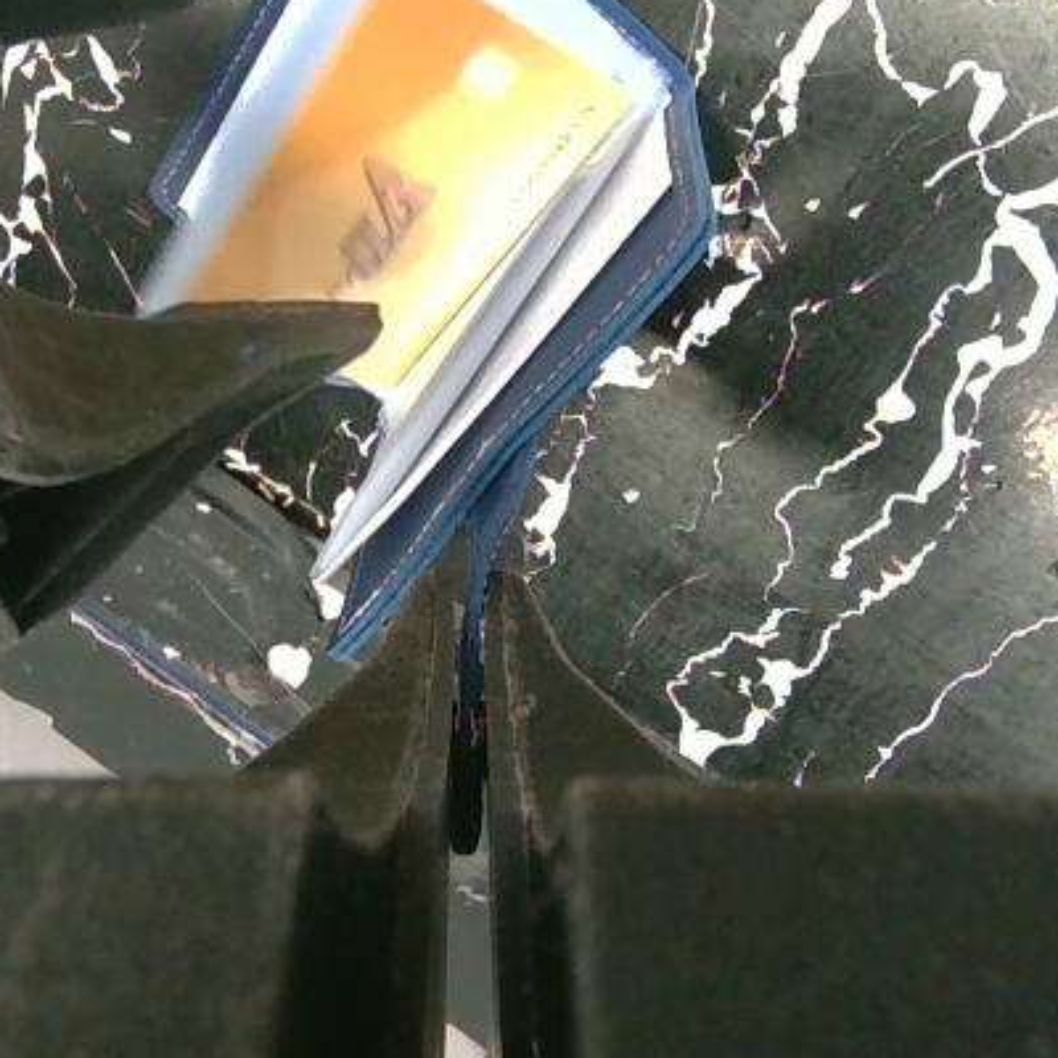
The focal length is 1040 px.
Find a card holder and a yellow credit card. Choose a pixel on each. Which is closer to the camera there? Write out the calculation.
Card holder: pixel (488, 469), depth ≈ 15.6 cm
Yellow credit card: pixel (445, 125), depth ≈ 21.2 cm
Compare the depths: 15.6 < 21.2
Answer: card holder
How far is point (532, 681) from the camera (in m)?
0.10
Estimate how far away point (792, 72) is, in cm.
19.2
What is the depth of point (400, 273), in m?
0.23
